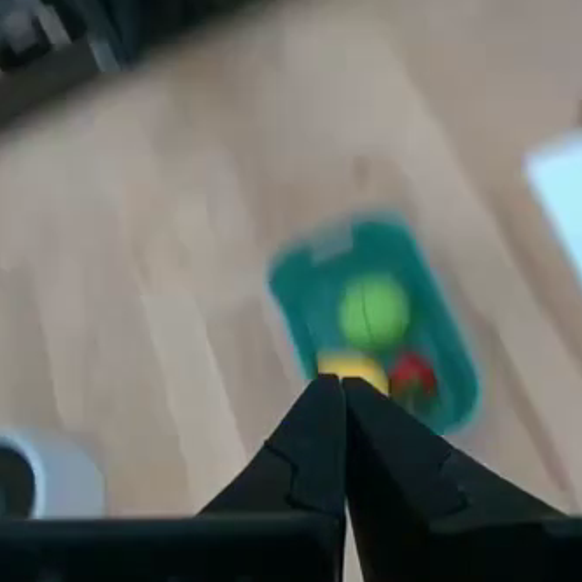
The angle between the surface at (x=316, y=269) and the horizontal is 50°.
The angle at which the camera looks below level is 66°.
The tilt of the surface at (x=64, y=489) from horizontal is 87°.
